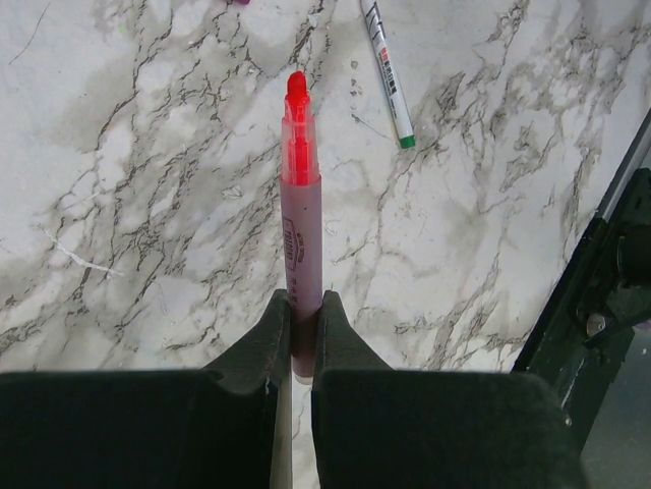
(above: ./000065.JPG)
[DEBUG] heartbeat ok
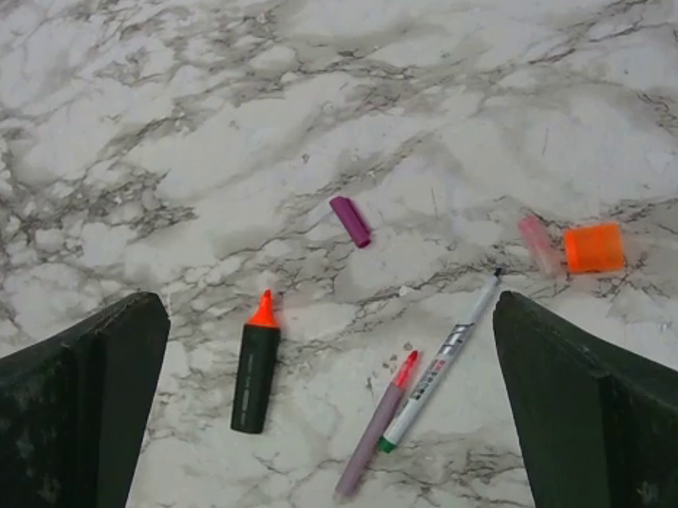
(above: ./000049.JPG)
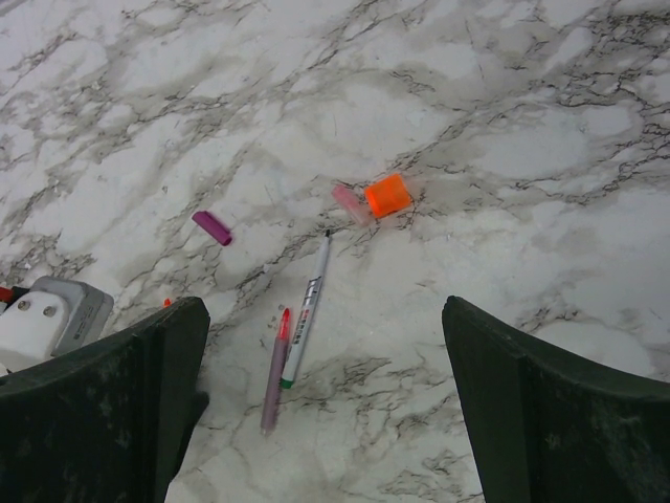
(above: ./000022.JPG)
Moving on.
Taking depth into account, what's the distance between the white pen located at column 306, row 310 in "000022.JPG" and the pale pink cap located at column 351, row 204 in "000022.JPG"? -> about 9.4 cm
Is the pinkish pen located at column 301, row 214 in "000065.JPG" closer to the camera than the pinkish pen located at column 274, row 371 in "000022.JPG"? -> yes
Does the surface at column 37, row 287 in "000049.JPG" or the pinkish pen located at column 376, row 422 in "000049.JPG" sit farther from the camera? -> the surface at column 37, row 287 in "000049.JPG"
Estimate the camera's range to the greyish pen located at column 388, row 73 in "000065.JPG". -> about 26.9 cm
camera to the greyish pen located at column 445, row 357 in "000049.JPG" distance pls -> about 35.6 cm
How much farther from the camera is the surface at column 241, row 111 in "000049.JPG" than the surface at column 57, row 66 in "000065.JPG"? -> 29.2 cm
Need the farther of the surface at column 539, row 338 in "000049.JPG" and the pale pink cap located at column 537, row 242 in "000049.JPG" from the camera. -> the pale pink cap located at column 537, row 242 in "000049.JPG"
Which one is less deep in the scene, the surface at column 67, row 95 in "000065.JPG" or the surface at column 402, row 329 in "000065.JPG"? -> the surface at column 67, row 95 in "000065.JPG"
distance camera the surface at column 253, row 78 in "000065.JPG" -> about 23.4 cm
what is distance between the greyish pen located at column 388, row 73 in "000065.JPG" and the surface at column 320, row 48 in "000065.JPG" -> about 4.9 cm
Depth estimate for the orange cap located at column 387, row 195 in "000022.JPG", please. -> about 32.3 cm
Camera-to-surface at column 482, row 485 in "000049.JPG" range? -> about 33.8 cm
